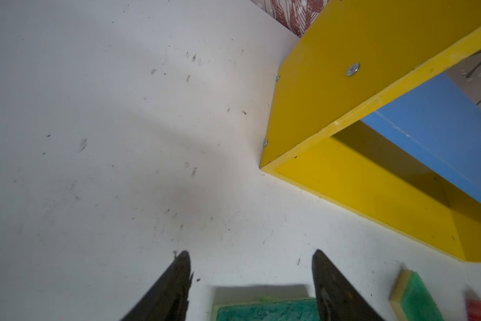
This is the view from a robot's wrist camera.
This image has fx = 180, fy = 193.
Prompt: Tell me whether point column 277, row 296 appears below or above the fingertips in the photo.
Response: Point column 277, row 296 appears below the fingertips in the photo.

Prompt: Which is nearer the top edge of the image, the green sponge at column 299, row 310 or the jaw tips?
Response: The jaw tips are nearer the top of the image than the green sponge at column 299, row 310.

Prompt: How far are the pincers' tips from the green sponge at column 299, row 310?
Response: 13.8 cm from the fingertips.

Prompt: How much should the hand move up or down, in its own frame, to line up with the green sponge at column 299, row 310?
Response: You'd move 12.4 cm down.

